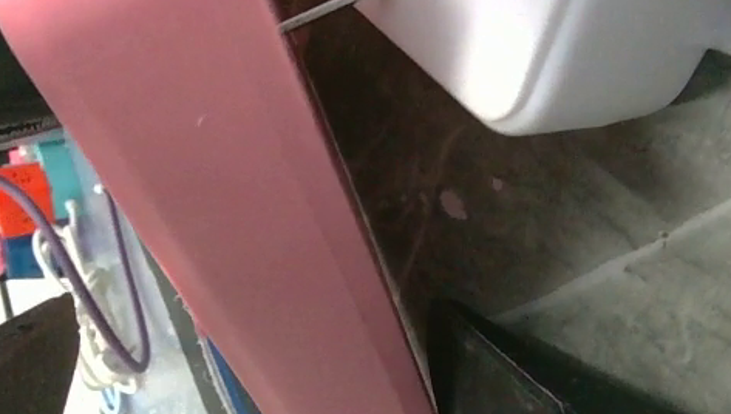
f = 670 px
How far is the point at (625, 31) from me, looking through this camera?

Close to 79 mm.

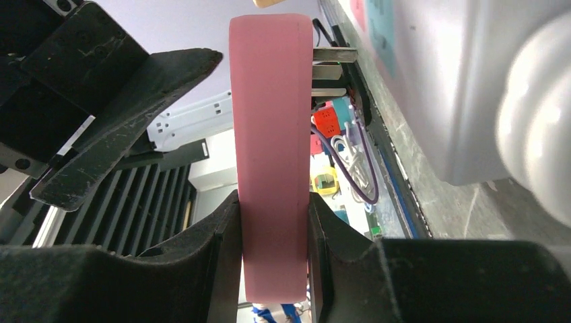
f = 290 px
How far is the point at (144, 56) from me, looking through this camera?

Close to 174 mm.

